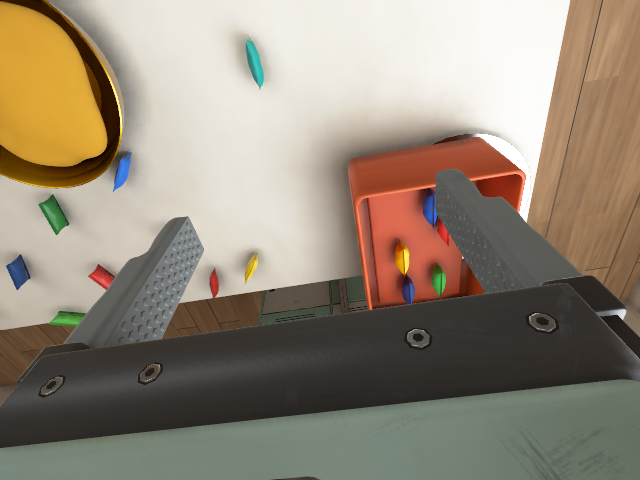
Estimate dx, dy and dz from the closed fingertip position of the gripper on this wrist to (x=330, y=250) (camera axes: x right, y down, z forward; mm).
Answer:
(28, 36, 618)

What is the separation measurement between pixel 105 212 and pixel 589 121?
173.9 cm

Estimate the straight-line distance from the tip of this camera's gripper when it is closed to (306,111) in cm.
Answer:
49.5

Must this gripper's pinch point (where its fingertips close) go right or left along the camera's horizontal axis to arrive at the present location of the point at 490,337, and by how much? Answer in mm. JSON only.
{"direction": "right", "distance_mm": 32}

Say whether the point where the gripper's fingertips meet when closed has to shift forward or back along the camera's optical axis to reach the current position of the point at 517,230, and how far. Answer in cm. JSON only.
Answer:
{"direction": "back", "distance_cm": 5.5}

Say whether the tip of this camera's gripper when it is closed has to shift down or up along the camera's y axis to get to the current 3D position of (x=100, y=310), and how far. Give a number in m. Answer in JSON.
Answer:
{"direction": "down", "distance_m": 0.034}

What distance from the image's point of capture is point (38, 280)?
80.2 cm

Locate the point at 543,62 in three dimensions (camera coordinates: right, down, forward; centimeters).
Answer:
(37.6, -29.9, 56.0)

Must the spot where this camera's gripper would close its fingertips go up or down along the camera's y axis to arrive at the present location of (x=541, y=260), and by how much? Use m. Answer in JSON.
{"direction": "down", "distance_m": 0.017}

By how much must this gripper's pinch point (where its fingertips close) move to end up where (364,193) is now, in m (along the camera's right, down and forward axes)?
(0.073, -0.060, 0.364)

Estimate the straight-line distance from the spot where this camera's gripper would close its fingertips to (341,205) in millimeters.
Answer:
558

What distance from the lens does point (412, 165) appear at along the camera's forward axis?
0.565m

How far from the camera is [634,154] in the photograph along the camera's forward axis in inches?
56.81

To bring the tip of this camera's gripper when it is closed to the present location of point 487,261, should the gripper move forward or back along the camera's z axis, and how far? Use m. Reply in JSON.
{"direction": "back", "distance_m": 0.052}

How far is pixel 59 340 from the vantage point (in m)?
2.036

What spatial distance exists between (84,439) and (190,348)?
0.021 meters

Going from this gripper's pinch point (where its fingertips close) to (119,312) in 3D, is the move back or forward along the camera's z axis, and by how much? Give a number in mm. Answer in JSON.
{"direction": "back", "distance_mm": 50}

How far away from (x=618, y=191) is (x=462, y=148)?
1.485 meters

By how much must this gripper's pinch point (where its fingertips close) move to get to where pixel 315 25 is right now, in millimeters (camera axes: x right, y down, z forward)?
(-3, -325, 372)

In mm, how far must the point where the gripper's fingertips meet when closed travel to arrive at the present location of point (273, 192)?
547
